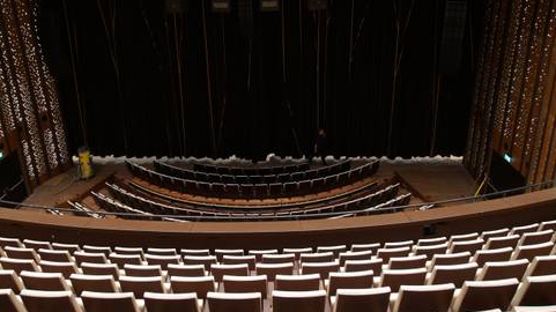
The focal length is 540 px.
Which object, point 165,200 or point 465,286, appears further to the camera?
point 165,200

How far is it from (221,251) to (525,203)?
10.6 feet

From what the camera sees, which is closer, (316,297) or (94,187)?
(316,297)

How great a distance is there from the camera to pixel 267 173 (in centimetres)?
1245

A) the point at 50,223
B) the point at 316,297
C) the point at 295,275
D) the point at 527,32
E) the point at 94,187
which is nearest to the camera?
the point at 316,297

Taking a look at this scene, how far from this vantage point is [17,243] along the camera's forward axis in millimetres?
5528

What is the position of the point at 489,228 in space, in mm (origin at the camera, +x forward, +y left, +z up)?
(6060, -2293, -792)

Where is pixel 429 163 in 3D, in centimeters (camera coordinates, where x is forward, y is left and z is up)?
(1379, -374, -20)

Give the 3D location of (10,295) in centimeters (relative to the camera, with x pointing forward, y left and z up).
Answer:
(328, 167, -87)

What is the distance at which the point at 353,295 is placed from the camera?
338 centimetres

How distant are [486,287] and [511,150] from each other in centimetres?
823

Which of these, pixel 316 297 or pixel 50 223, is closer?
pixel 316 297

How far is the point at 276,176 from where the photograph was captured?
1179cm

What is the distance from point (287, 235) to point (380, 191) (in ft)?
19.5

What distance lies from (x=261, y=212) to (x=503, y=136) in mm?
5145

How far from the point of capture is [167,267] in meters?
4.82

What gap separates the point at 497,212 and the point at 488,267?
6.97 feet

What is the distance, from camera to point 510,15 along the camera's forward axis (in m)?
11.1

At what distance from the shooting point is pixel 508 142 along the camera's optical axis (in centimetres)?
1110

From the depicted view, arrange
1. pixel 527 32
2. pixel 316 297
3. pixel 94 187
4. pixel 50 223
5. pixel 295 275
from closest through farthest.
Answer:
pixel 316 297 → pixel 295 275 → pixel 50 223 → pixel 527 32 → pixel 94 187

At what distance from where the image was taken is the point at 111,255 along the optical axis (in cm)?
524

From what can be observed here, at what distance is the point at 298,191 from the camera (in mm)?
11343

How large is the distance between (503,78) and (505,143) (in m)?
1.36
